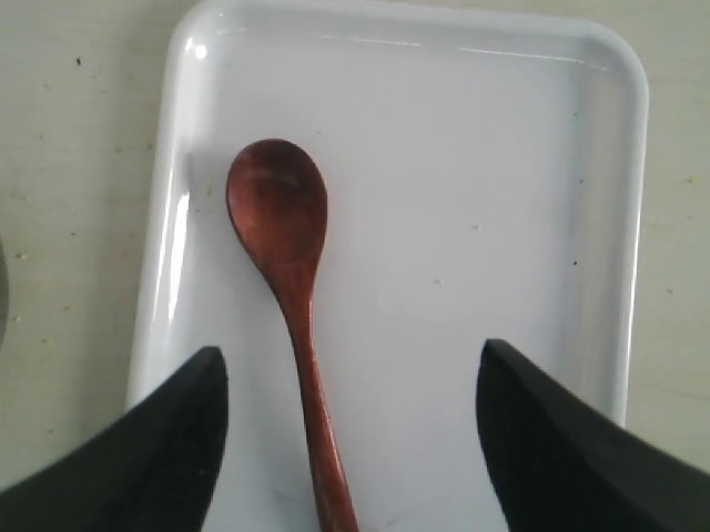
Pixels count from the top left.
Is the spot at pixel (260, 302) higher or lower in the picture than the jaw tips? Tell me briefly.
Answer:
In the picture, the spot at pixel (260, 302) appears higher than the jaw tips.
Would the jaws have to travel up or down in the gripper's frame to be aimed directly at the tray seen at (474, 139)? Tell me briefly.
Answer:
Move up.
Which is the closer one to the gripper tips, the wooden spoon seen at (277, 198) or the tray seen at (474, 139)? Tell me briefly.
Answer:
That's the wooden spoon.
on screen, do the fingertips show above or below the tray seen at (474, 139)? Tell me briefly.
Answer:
The fingertips appear below the tray seen at (474, 139) in the 2D image.
